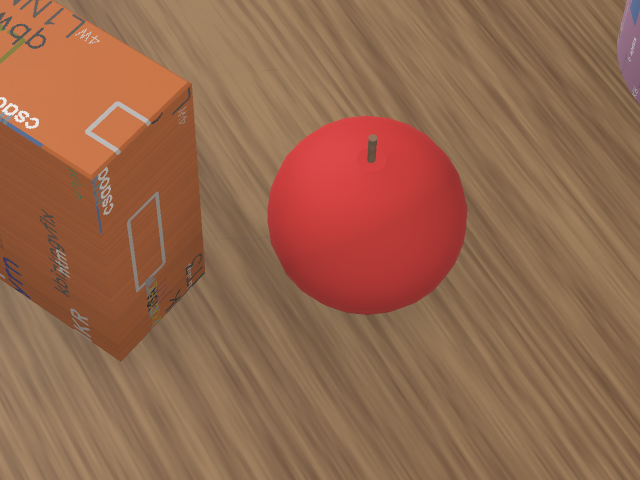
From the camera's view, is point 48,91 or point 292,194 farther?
point 292,194

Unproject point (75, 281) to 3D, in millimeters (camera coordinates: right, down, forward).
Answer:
(-71, 12, 472)

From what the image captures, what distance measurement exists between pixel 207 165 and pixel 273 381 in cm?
8.5

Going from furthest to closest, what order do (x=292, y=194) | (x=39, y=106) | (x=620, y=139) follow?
(x=620, y=139) > (x=292, y=194) > (x=39, y=106)

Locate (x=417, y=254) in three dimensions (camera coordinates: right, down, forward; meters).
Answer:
(0.028, 0.004, 0.469)

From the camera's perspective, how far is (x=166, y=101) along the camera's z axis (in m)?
0.432

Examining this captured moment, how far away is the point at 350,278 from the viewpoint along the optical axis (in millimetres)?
470

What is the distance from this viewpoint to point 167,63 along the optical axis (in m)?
0.562

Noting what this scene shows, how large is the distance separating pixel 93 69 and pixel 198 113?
114 mm

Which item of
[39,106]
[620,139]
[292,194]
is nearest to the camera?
[39,106]

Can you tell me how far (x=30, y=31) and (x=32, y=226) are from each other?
5.6 cm

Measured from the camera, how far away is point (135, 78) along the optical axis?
436 mm

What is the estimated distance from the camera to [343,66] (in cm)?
56.3

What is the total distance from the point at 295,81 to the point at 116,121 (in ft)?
0.460

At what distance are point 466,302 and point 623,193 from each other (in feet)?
0.225

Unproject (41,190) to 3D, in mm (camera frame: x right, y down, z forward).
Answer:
(-76, -13, 442)

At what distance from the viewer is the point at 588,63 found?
56.6cm

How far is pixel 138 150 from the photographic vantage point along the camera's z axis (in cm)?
43.1

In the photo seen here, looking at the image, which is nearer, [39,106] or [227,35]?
[39,106]

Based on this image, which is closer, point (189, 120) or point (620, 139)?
point (189, 120)

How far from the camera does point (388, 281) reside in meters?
0.471

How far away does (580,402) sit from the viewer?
1.607 feet

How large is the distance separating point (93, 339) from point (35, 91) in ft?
0.307
